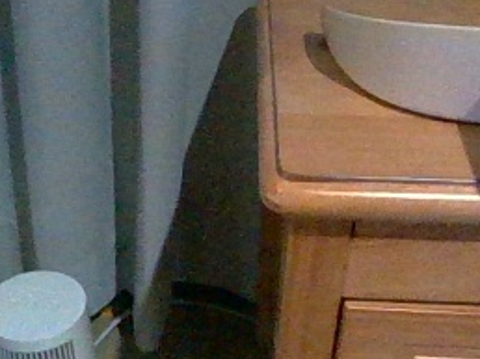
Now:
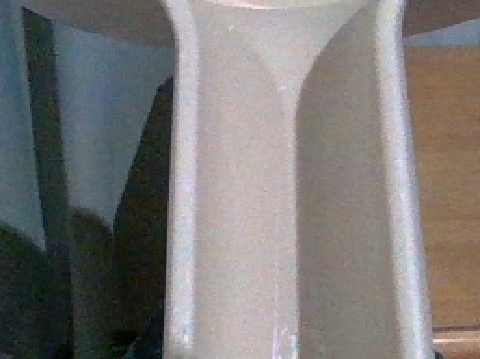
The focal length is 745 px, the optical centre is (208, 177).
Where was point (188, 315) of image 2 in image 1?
moved
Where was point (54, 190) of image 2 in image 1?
[127, 114]
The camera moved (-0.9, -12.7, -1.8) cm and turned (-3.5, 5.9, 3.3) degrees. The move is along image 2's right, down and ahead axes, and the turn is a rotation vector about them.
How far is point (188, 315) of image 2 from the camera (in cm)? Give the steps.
Match in image 1: it moved, so can't triangulate
Depth: about 7.7 cm
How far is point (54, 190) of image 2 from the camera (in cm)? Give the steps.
Match in image 1: (127, 114)
Lens distortion: small
With the camera's turn undone = (127, 114) rotated by (3.5, -5.9, -3.3) degrees = (42, 74)
Disparity in y = 74 - 190 = -116 px
Pixels from centre = 74 - 177 = -103 px
Depth = (focal length * move down - pixels from centre * move ahead) / disparity = (745 * (-12.7) - (-103) * (-1.8)) / (-116) = (-9461.5 - 185.4) / (-116) = -9646.9 / (-116) = 83.2 cm
